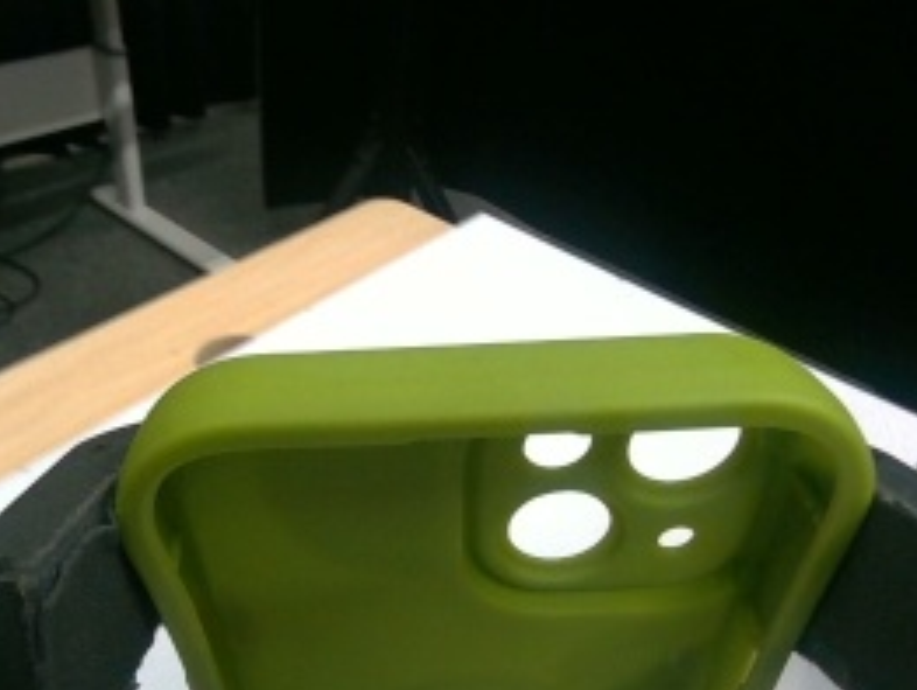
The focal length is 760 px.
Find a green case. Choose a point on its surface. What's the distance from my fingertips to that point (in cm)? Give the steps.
Where the fingertips would meet: at (471, 460), depth: about 11.2 cm
Green case: at (456, 688), depth: about 10.4 cm
Forward = object depth - fingertip depth = 10.4 - 11.2 = -0.8 cm
Right of the fingertips: about -0.3 cm
Down from the fingertips: about 3.1 cm
Straight-line distance = sqrt(forward^2 + right^2 + down^2) = sqrt((-0.8)^2 + (-0.3)^2 + 3.1^2) = 3.2 cm
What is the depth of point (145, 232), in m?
1.78
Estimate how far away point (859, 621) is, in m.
0.08
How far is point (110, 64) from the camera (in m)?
1.59
